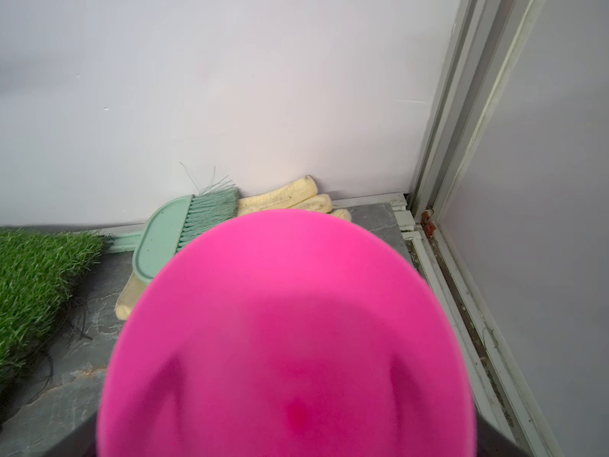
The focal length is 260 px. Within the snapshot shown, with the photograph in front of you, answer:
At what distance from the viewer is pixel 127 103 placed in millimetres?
236

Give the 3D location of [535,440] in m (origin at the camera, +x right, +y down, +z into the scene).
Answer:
(0.168, 0.145, 0.207)

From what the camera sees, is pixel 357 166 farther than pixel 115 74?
Yes

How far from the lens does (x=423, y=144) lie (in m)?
0.294

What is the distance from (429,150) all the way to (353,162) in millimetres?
78

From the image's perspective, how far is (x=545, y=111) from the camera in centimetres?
19.2

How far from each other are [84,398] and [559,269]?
0.379 meters

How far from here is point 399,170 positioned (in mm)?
315

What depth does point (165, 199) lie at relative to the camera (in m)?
0.322

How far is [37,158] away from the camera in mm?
265

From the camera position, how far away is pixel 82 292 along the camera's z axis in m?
0.265

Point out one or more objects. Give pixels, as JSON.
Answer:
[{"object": "bare hot pink wine glass", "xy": [282, 300]}]

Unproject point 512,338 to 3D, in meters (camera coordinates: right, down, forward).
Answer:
(0.177, 0.088, 0.238)

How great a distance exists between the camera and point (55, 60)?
20.5 cm

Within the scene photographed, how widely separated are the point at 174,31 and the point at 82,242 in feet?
0.736

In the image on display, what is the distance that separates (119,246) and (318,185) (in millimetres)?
248

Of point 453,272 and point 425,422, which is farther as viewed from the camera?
point 453,272

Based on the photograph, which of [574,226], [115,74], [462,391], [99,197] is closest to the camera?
[462,391]
